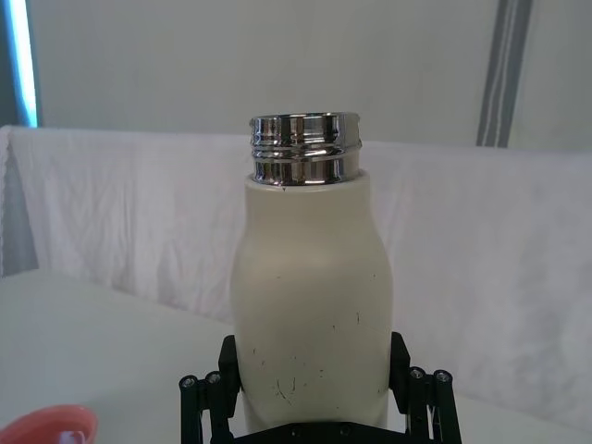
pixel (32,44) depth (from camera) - 42.6 inches
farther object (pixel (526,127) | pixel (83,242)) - pixel (83,242)
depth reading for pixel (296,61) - 30.1 inches
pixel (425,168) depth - 19.4 inches
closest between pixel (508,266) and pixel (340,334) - pixel (340,334)
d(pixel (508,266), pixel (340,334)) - 16.8 inches
